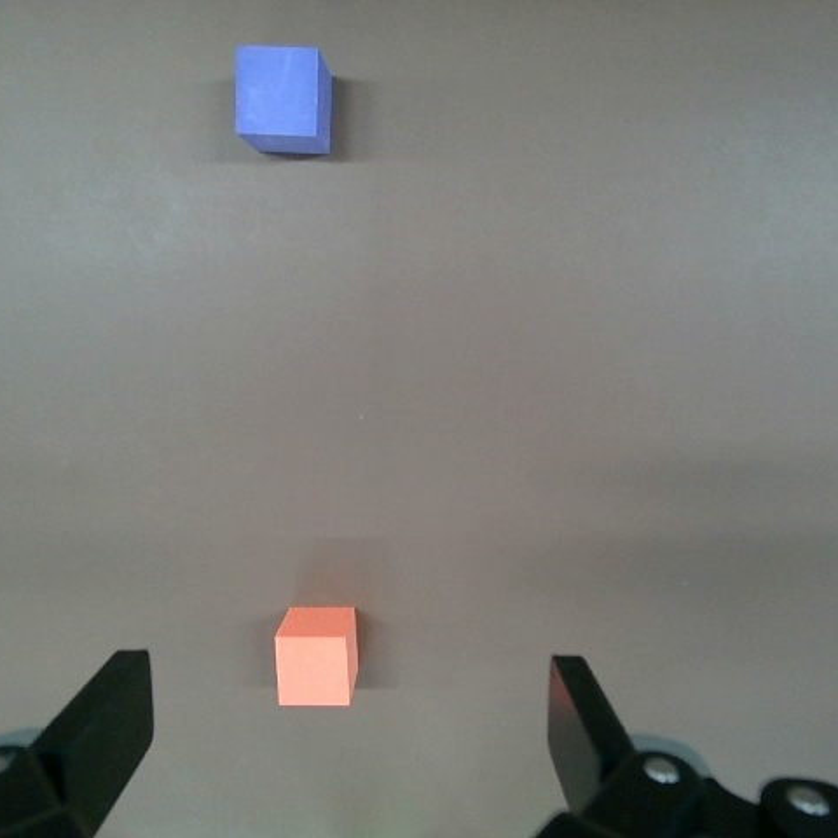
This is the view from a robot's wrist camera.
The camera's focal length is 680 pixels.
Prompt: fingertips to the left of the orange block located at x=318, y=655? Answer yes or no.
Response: no

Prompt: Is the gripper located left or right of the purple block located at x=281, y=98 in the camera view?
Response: right

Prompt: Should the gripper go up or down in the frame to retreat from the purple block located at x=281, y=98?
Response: down

